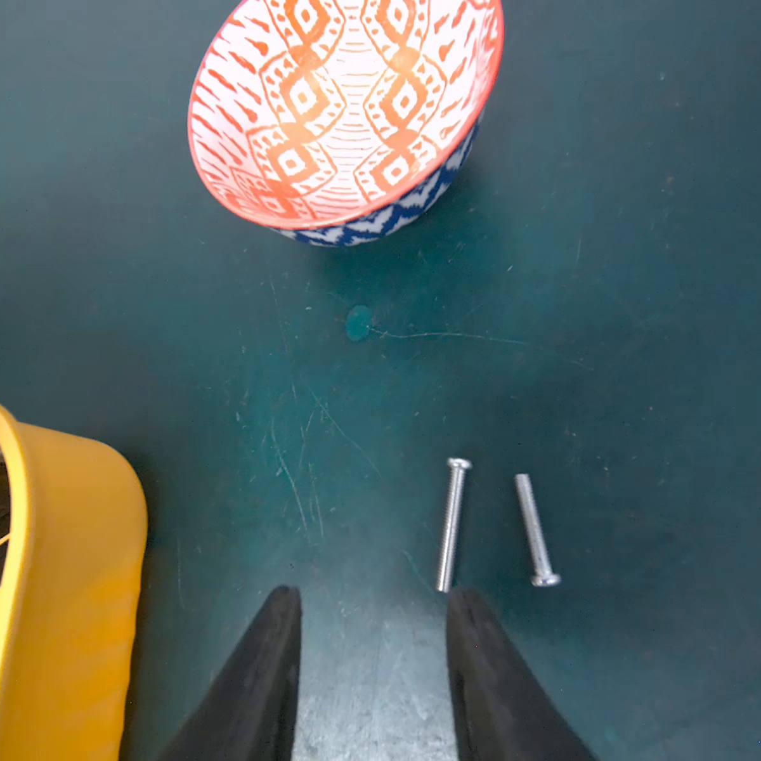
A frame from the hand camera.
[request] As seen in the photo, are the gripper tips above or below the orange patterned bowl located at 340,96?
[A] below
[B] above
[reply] A
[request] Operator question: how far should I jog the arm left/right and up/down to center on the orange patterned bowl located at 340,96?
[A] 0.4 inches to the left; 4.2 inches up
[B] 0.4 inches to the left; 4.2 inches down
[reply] A
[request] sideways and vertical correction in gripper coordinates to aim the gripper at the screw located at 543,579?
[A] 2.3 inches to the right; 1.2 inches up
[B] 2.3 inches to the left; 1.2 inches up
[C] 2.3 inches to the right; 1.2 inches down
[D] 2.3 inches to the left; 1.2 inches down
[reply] C
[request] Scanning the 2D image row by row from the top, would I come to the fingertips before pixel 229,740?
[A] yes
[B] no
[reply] A
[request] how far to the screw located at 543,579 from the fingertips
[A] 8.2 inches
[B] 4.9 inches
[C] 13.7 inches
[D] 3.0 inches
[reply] D
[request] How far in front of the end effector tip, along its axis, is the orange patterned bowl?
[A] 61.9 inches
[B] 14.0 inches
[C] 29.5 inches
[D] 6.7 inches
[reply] D
